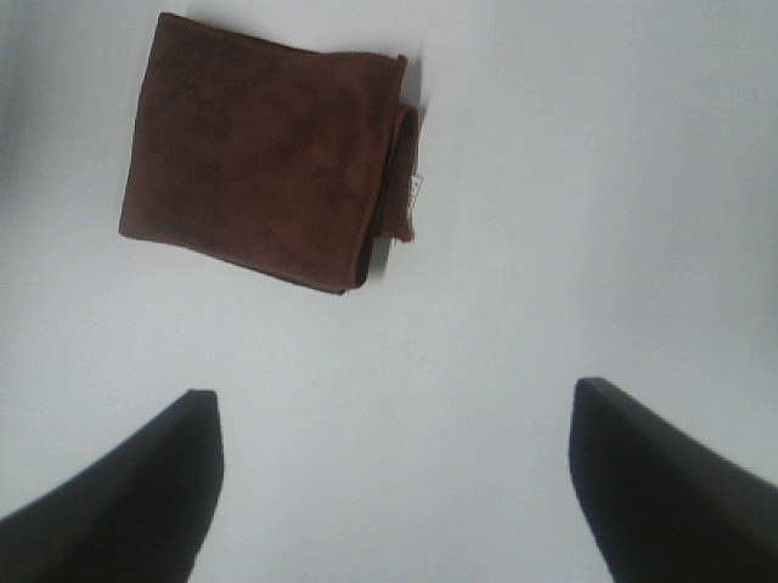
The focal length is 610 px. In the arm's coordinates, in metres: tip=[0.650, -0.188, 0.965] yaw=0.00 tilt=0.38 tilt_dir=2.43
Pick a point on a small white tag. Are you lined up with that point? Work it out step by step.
Small white tag: pixel (416, 192)
Spot straight below the gripper: (498, 281)
Offset right in the picture ~ -0.047 m
Offset up in the picture ~ 0.049 m
Picture right, in the arm's axes = (cos(yaw), sin(yaw)) = (cos(0.00), sin(0.00)) = (1.000, 0.000)
Picture up, in the arm's axes = (-sin(yaw), cos(yaw)) = (0.000, 1.000)
Move = offset right * picture right + offset up * picture up = -0.047 * (1.000, 0.000) + 0.049 * (0.000, 1.000) = (-0.047, 0.049) m
Goal = tip + move = (0.650, -0.188) + (-0.047, 0.049) = (0.603, -0.139) m
Length of the move = sqrt((-0.047)**2 + 0.049**2) = 0.068 m
Lined up (within 0.02 m)? 0.068 >= 0.02, so no
